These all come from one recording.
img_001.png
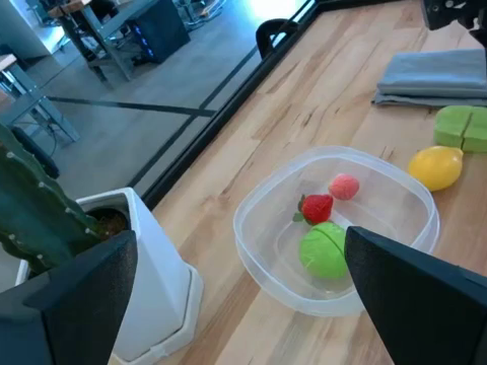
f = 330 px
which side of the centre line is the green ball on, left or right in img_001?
right
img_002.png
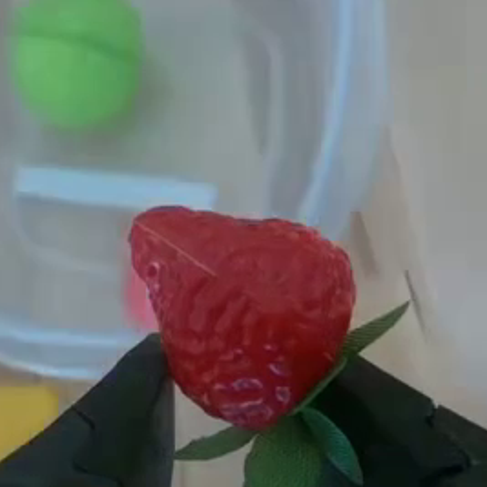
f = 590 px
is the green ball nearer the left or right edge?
left
